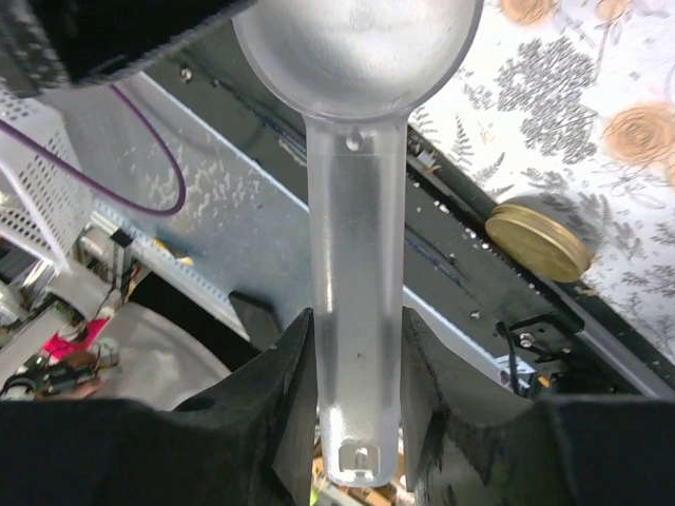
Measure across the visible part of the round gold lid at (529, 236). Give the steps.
True size ~ 7.8 cm
Edge pixels: (492, 214), (584, 271)
Size in the image = sqrt((584 - 492)**2 + (271 - 214)**2) = 108 px
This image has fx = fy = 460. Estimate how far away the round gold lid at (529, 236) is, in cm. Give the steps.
Distance from the camera = focal length * true size / size in the image = 460 * 7.8 / 108 = 33.2 cm
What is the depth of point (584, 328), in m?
0.422
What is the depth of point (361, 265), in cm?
12.1
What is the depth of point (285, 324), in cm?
71.0
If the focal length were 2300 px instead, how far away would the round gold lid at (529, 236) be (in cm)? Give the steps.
Distance from the camera = focal length * true size / size in the image = 2300 * 7.8 / 108 = 166.1 cm
